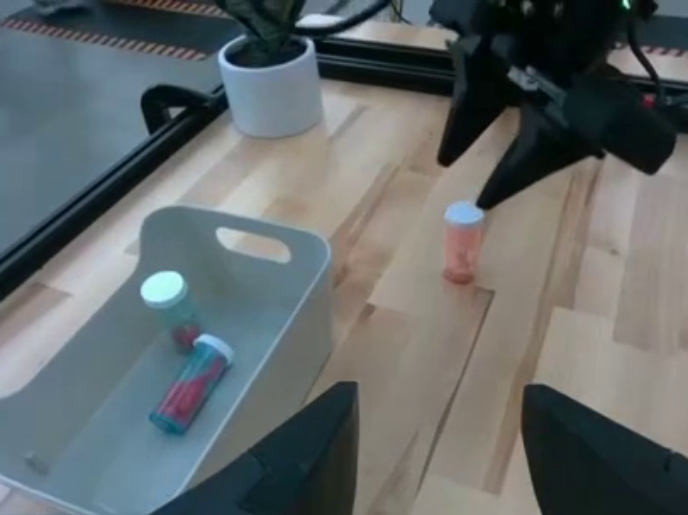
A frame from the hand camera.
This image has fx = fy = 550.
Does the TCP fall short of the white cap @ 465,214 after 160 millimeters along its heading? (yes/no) Yes
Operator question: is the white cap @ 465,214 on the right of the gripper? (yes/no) Yes
